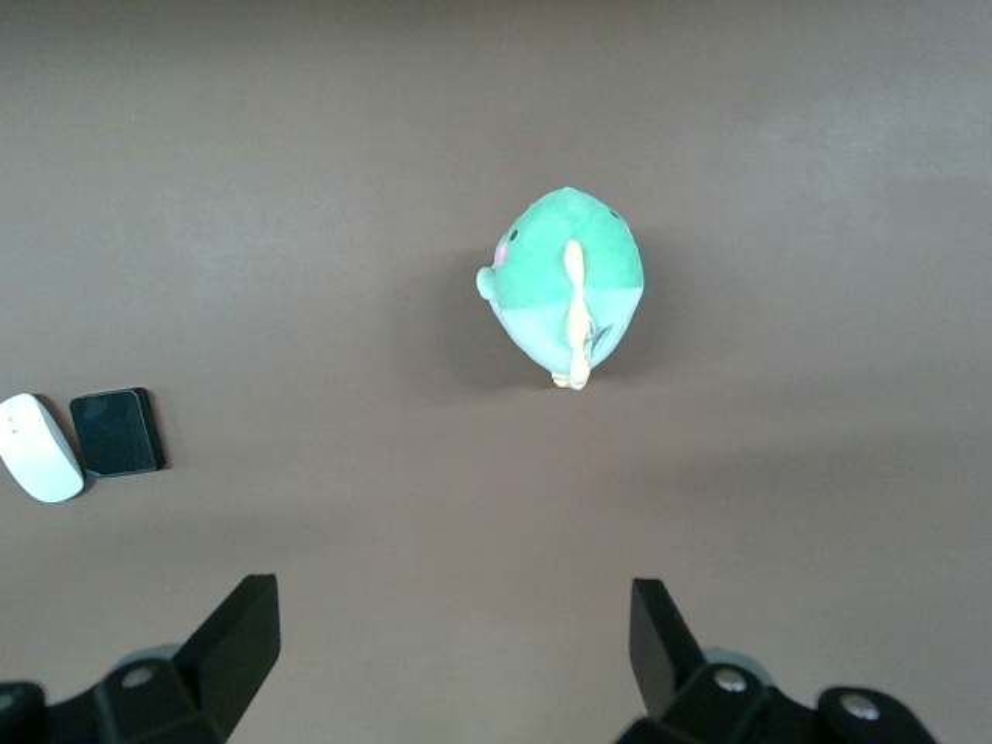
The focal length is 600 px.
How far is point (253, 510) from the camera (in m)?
0.610
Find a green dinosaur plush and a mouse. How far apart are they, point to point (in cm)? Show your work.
Green dinosaur plush: at (563, 282), depth: about 38.5 cm
Mouse: at (36, 453), depth: about 58.7 cm
Gap in the image plane: about 51.7 cm
Depth gap = 58.7 - 38.5 = 20.2 cm
Total distance = sqrt(gap in the image plane^2 + depth gap^2) = sqrt(51.7^2 + 20.2^2) = 55.5 cm
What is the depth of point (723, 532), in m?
0.595
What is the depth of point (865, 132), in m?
0.532
